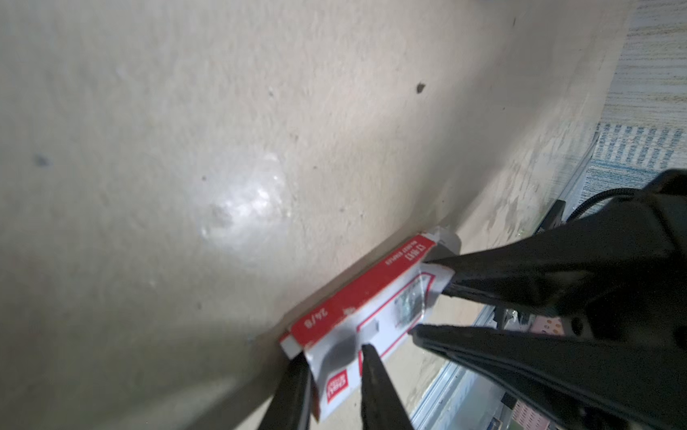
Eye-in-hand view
Question: what is the distance from camera to pixel <553, 131> minus the distance to pixel <415, 211>
Options: 0.191 meters | 0.130 meters | 0.281 meters | 0.088 meters
Answer: 0.130 meters

Question: Which sits in front relative to the camera, pixel <529, 206> or pixel <415, 133>?
Options: pixel <529, 206> | pixel <415, 133>
Answer: pixel <415, 133>

Question: What depth does the camera see the box at <362, 290> at?
Options: 0.101 meters | 0.316 meters | 0.179 meters
Answer: 0.101 meters

